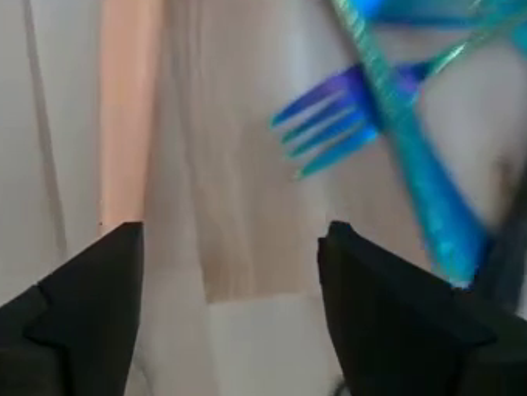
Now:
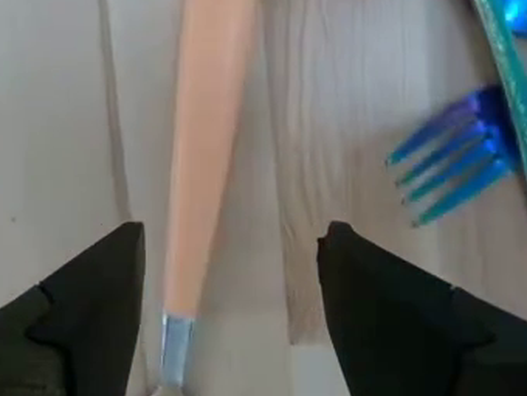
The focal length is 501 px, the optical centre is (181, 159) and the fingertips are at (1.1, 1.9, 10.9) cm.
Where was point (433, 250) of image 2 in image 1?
[320, 202]
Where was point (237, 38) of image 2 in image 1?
[149, 42]
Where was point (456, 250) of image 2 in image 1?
[339, 201]
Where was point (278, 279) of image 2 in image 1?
[192, 244]
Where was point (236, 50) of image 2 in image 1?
[148, 53]
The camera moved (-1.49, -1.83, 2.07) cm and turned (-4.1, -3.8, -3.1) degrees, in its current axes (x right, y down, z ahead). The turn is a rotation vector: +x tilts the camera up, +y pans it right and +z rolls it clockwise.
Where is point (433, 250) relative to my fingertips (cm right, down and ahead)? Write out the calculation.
In image 1: (320, 202)
Lens distortion: small
Without the rotation = (320, 202) rotated by (4.1, 3.8, 3.1) degrees = (354, 175)
Disparity in x = 354 - 433 = -79 px
Pixels from centre = 354 - 181 = 173 px
Depth = (focal length * move right - pixels from centre * move ahead) / disparity = (501 * (-1.49) - 173 * 2.07) / (-79) = (-746.49 - 358.11) / (-79) = -1104.6 / (-79) = 14.0 cm
Right of the camera = (x - centre x) * depth / focal length = (433 - 181) * 14.0 / 501 = 7.0 cm
Down from the camera = (y - centre y) * depth / focal length = (250 - 159) * 14.0 / 501 = 2.5 cm
Offset = (right, down, depth) - fingertips = (7.0, 2.5, 14.0) - (1.1, 1.9, 10.9) = (5.9, 0.6, 3.1) cm
Between the fingers? no
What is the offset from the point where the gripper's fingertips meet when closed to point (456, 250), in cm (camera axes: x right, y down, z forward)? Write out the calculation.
In image 1: (339, 201)
Lens distortion: small
Without the rotation = (339, 201) rotated by (4.1, 3.8, 3.1) degrees = (374, 175)
Disparity in x = 374 - 456 = -82 px
Pixels from centre = 374 - 181 = 193 px
Depth = (focal length * move right - pixels from centre * move ahead) / disparity = (501 * (-1.49) - 193 * 2.07) / (-82) = (-746.49 - 399.51) / (-82) = -1146 / (-82) = 14.0 cm
Right of the camera = (x - centre x) * depth / focal length = (456 - 181) * 14.0 / 501 = 7.7 cm
Down from the camera = (y - centre y) * depth / focal length = (250 - 159) * 14.0 / 501 = 2.5 cm
Offset = (right, down, depth) - fingertips = (7.7, 2.5, 14.0) - (1.1, 1.9, 10.9) = (6.6, 0.6, 3.1) cm
Between the fingers? no
